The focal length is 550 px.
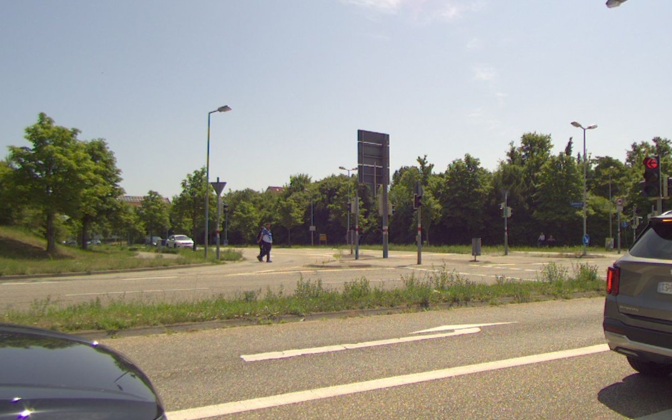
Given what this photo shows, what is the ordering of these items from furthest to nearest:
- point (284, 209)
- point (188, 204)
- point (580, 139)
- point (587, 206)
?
1. point (284, 209)
2. point (587, 206)
3. point (188, 204)
4. point (580, 139)

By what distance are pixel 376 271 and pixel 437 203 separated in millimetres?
42475

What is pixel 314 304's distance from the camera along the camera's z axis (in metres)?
9.19

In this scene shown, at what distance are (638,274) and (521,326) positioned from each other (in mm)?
3484

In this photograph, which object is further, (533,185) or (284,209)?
(284,209)

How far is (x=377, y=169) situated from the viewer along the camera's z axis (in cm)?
3042

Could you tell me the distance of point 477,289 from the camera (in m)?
11.1

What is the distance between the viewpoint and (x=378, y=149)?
99.7 feet

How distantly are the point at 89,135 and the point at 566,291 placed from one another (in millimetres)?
36374

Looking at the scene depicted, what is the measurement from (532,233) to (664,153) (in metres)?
21.4

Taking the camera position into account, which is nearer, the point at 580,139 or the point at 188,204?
the point at 580,139

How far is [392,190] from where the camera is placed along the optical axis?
238ft

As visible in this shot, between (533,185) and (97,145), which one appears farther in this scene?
(533,185)

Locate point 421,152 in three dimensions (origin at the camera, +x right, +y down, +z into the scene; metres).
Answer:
(11.33, -7.23, 72.09)

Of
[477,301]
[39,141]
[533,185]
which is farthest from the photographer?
[533,185]

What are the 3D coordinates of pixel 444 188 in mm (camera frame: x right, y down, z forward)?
(12845, -2471, 64066)

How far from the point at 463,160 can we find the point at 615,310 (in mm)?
59170

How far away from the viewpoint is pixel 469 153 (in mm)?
62975

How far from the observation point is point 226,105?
2736cm

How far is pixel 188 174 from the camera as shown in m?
43.0

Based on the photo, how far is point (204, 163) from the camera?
43281 millimetres

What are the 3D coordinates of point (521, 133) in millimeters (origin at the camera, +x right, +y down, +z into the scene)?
(23254, -9175, 68288)

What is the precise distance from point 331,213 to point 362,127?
4768cm
